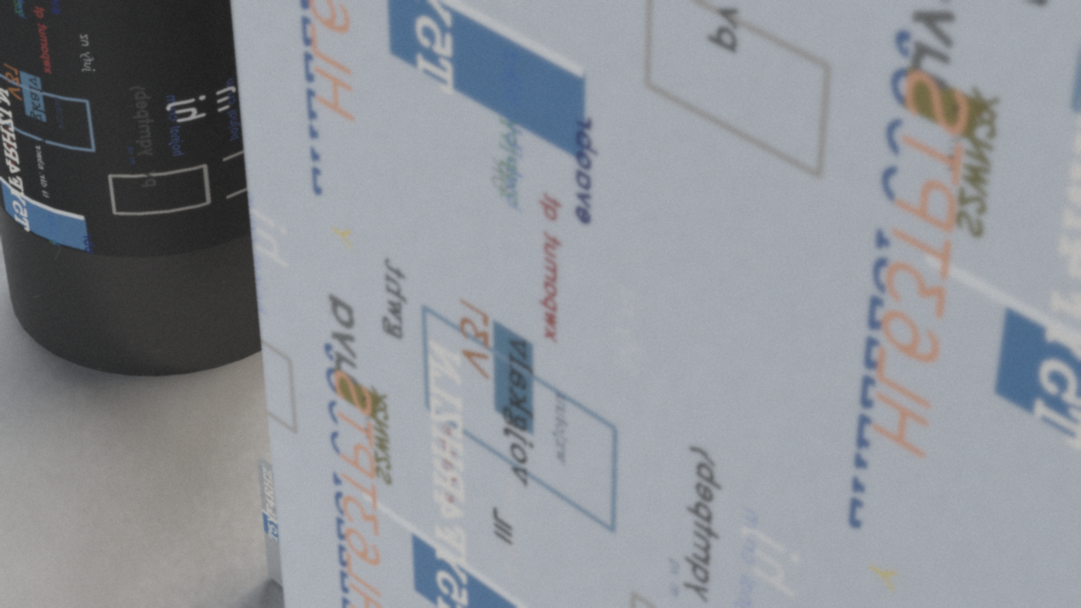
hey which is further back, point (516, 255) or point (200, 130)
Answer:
Probably point (200, 130).
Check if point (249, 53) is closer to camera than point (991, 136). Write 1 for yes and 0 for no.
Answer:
0
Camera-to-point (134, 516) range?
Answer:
The depth is 65.2 cm.
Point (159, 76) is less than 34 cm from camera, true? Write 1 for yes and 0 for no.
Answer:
0
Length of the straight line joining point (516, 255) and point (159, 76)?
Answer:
Looks like 28.2 cm.
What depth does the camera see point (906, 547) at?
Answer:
Approximately 34.1 cm.
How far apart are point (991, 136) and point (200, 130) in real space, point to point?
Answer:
I'd say 38.1 cm.
